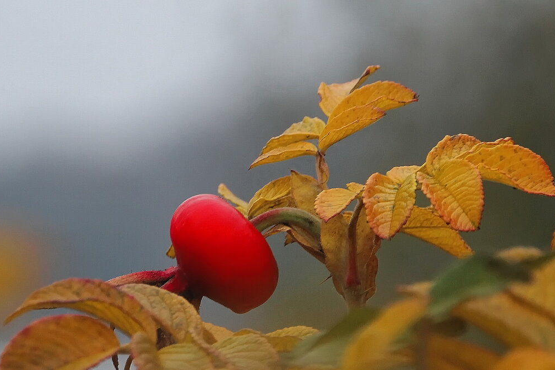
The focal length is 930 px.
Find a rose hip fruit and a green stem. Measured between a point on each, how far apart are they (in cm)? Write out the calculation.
Rose hip fruit: pixel (222, 254), depth: about 18.1 cm
Green stem: pixel (289, 221), depth: about 18.3 cm
Gap across the image: about 1.5 cm
Depth gap = 18.3 - 18.1 = 0.2 cm
Straight-line distance = sqrt(gap across the image^2 + depth gap^2) = sqrt(1.5^2 + 0.2^2) = 1.5 cm
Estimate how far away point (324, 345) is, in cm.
12.0
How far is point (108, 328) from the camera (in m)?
0.140
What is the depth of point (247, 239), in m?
0.181
